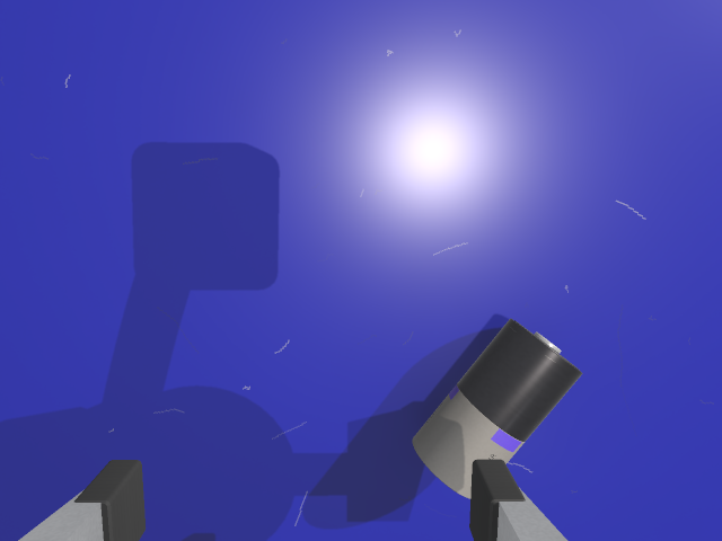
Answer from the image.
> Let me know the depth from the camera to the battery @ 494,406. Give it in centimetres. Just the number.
14.8
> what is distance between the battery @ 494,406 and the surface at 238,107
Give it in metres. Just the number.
0.116
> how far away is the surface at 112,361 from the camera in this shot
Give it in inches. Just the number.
6.6
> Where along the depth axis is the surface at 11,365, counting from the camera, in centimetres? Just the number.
16.6
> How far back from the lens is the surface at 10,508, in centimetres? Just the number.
17.5
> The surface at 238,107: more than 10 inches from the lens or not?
No.
